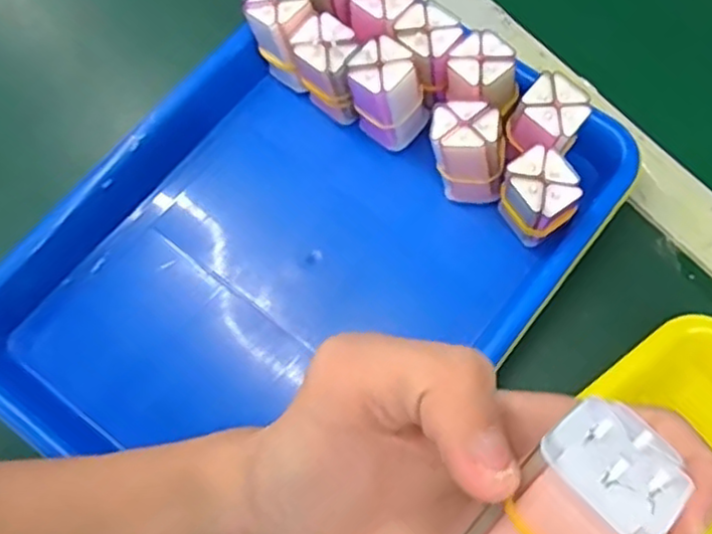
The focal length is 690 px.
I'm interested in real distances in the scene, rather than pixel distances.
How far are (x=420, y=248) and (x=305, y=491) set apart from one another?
24.6 cm

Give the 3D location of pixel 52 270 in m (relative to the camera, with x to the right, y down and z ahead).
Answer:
(-0.168, 0.003, 0.428)

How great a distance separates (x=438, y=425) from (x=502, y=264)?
25.1 centimetres

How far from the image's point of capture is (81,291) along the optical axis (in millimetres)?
428

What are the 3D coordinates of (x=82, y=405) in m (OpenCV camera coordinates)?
(-0.146, 0.077, 0.405)

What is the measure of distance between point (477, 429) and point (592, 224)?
244 millimetres

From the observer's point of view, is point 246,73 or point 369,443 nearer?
point 369,443

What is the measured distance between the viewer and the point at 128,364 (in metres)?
0.408

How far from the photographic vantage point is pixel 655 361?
358 millimetres

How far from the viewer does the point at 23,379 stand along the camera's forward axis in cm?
41.4

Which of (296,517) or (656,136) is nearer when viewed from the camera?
(296,517)

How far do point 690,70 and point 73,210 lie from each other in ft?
1.310

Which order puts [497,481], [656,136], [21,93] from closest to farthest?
[497,481], [656,136], [21,93]

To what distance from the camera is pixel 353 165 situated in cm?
43.4

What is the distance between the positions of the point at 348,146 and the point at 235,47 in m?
0.089

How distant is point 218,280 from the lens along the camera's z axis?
0.423 m

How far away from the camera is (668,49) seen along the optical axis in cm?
46.1

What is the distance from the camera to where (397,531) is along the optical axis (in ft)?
0.664

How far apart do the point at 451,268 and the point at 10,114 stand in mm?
559

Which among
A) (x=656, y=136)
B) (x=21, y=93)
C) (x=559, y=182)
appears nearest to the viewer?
(x=559, y=182)

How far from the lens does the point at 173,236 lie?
434 mm

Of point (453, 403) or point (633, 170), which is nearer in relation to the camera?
point (453, 403)

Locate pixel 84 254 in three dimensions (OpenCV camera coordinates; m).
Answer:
(-0.154, -0.006, 0.435)
